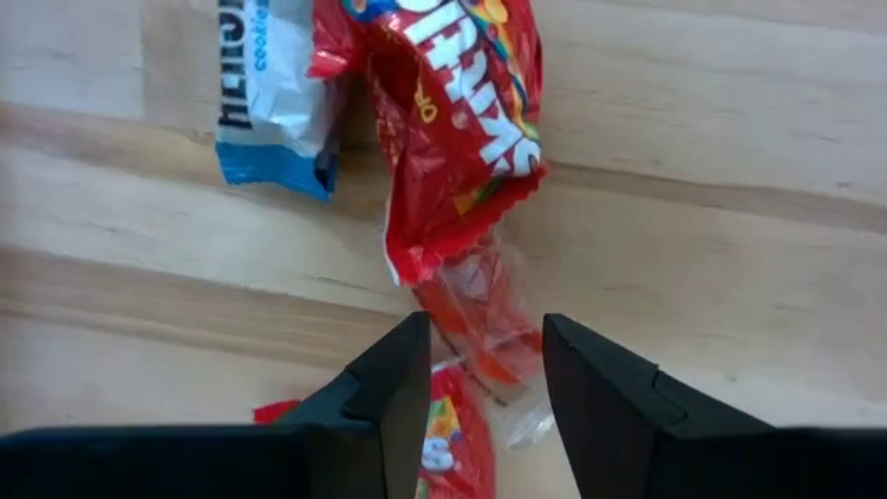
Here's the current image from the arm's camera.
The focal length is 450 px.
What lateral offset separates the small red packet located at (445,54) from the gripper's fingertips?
1.0 cm to the left
